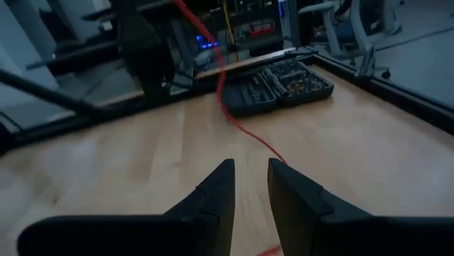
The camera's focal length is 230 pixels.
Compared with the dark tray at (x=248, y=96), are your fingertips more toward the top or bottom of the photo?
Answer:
bottom
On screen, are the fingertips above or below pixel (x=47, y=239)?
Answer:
above
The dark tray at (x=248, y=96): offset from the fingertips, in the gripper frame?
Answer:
right 26 millimeters, down 37 millimeters, forward 322 millimeters
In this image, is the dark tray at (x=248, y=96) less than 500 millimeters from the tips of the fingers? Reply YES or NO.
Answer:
YES
